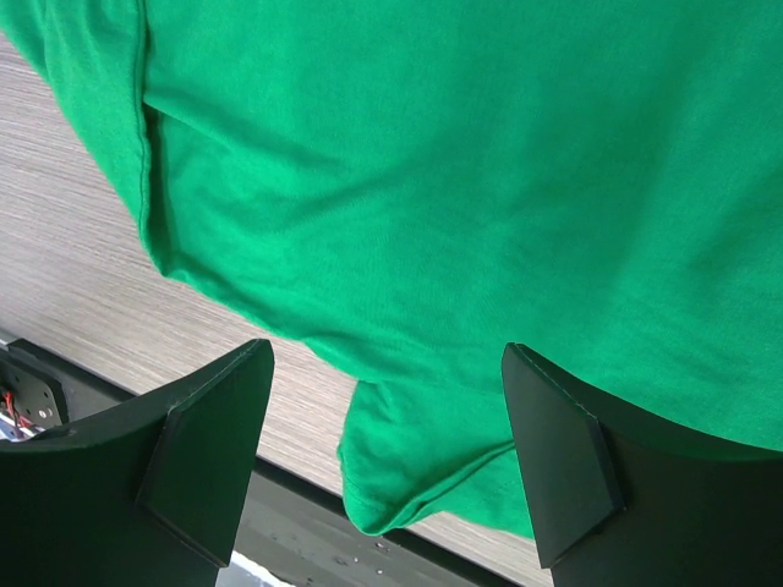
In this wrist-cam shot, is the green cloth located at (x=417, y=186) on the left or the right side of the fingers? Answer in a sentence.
Relative to the end effector, the green cloth located at (x=417, y=186) falls on the right.
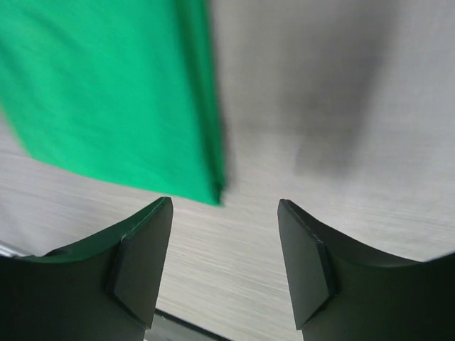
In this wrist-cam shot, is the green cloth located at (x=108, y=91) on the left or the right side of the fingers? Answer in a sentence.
Relative to the end effector, the green cloth located at (x=108, y=91) falls on the left.
